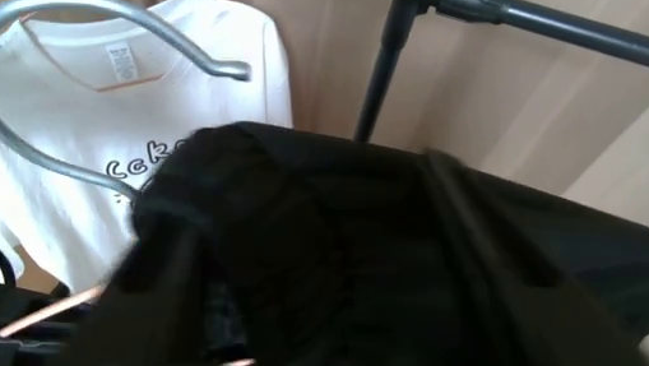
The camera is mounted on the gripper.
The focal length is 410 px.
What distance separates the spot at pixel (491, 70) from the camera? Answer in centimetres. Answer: 63.2 cm
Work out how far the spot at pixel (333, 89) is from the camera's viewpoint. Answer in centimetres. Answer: 73.8 cm
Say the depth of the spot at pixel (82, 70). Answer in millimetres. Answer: 462 mm
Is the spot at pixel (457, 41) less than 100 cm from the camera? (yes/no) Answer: yes
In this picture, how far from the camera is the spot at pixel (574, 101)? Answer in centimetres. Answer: 62.1 cm
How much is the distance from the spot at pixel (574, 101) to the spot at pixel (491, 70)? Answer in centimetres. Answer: 12.3 cm
